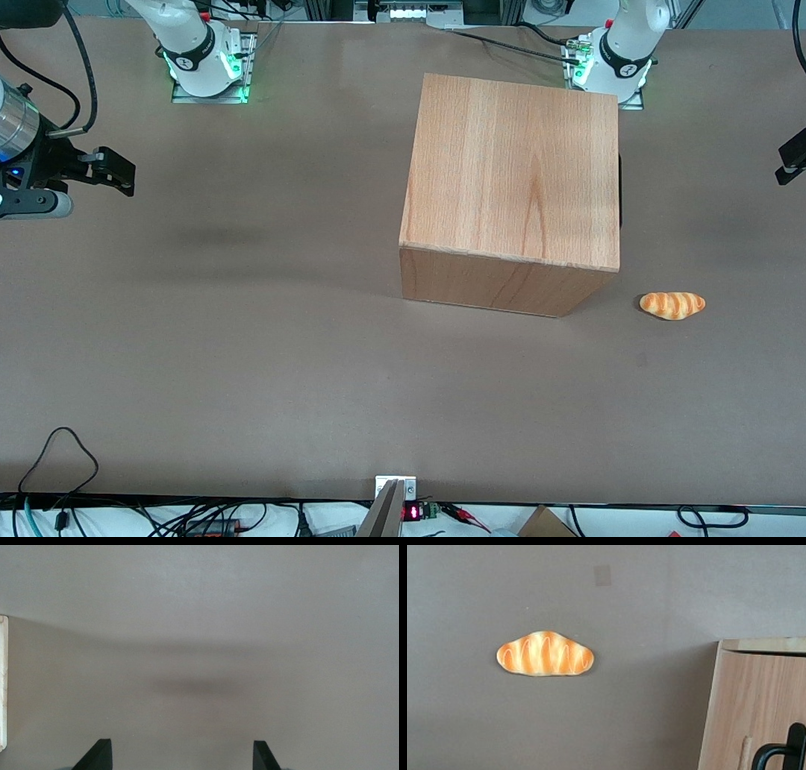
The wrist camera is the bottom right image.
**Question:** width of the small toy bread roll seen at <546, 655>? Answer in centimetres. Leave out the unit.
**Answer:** 6.3

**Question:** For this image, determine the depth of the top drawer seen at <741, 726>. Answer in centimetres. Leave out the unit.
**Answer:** 49.5

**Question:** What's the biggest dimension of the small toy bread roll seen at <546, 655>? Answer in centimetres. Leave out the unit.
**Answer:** 13.3

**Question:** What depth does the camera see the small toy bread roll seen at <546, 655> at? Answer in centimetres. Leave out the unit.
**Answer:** 59.2

